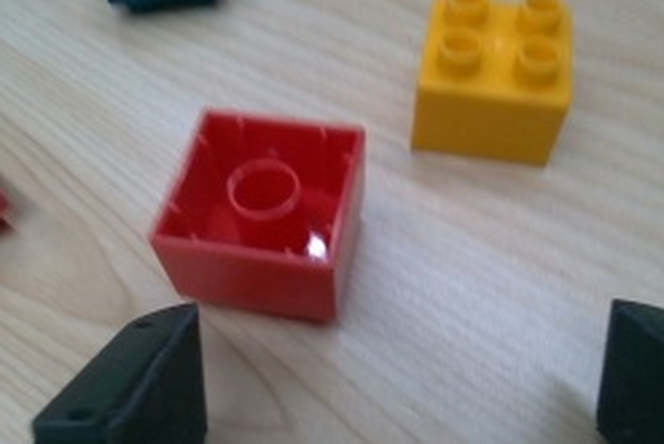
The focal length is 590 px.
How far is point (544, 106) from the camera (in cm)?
11.9
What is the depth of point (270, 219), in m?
0.102
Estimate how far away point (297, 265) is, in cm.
9.7
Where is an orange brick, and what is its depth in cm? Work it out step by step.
Pixel: (495, 74)
Edges: (419, 62), (571, 82)
Size in the image = √((571 − 419)² + (82 − 62)²) = 153 px
Real size ≈ 3.1 cm
Distance from the camera = focal length × real size / size in the image = 590 × 3.1 / 153 = 12.0 cm
